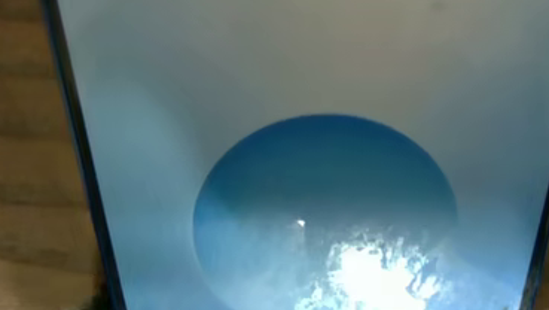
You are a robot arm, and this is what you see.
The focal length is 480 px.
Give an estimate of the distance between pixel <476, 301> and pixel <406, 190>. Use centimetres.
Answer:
That's roughly 2.7 centimetres.
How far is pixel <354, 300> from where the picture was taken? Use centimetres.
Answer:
8.5 centimetres from the camera.
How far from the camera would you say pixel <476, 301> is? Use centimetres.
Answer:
I'd estimate 8.4 centimetres.
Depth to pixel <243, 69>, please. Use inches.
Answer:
2.8 inches, roughly.
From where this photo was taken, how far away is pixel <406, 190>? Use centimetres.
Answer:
Roughly 7.6 centimetres from the viewpoint.
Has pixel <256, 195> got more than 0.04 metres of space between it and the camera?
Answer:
Yes
